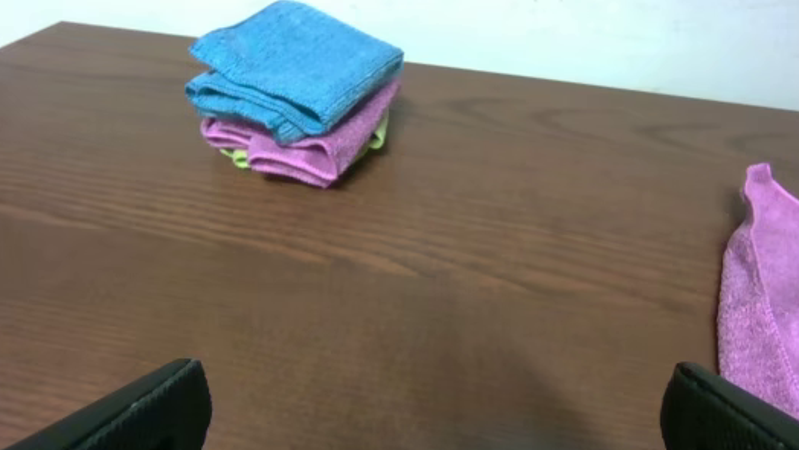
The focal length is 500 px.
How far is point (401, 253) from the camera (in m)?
0.345
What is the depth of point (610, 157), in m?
0.466
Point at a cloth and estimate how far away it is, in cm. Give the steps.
Position in the image: (298, 64)
Edge pixels: (200, 40), (359, 99)
Apparent size = sqrt((359 - 200)^2 + (99 - 40)^2) = 170 px
Physical size: about 12.7 cm
Distance = focal length * physical size / apparent size = 500 * 12.7 / 170 = 37.4 cm
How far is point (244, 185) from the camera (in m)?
0.392
